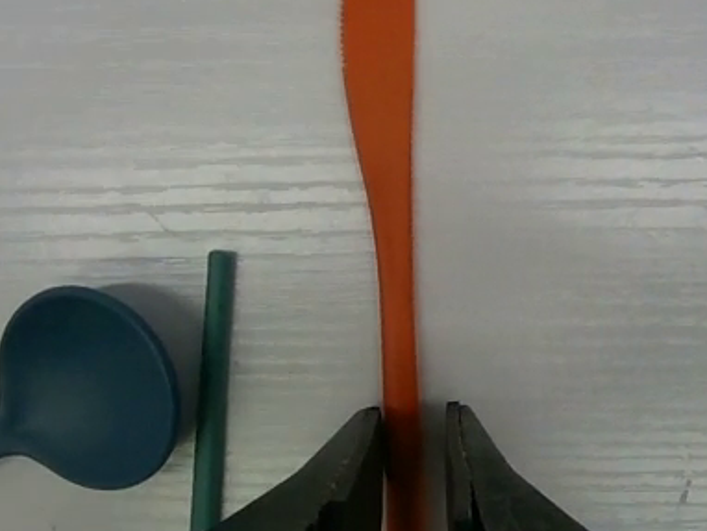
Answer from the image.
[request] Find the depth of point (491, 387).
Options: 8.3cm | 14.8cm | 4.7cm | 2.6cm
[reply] 14.8cm
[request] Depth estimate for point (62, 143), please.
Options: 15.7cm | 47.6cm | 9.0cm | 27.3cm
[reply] 15.7cm
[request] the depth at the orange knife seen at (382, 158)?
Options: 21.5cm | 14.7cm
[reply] 14.7cm
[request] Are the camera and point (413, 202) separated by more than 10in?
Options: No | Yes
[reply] No
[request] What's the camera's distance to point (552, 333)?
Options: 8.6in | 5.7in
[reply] 5.7in
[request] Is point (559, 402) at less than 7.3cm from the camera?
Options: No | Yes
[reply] No
